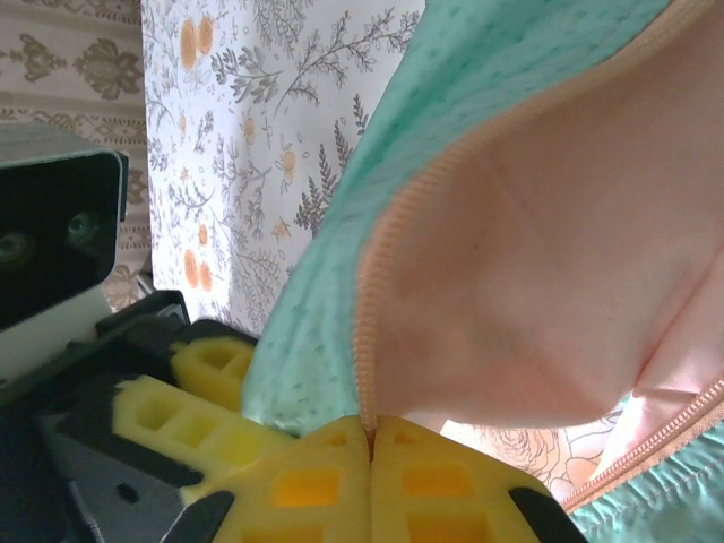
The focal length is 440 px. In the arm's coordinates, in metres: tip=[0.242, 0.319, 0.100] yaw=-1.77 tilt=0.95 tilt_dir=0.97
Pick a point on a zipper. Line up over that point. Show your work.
Zipper: at (677, 17)
Spot straight below the gripper: (555, 363)
Error right in the image ≈ 0.029 m
Error up in the image ≈ 0.092 m
Image right, in the arm's axes = (cos(yaw), sin(yaw)) = (cos(-1.77), sin(-1.77)) = (-0.198, -0.980)
Image up, in the arm's axes = (-sin(yaw), cos(yaw)) = (0.980, -0.198)
Move = error right · image right + error up · image up = 0.029 · (-0.198, -0.980) + 0.092 · (0.980, -0.198) = (0.084, -0.047) m
Goal = tip + move = (0.242, 0.319) + (0.084, -0.047) = (0.326, 0.272) m
Length of the move = √(0.084² + (-0.047)²) = 0.096 m
Lined up already (within 0.02 m)? 0.096 ≥ 0.02, so no
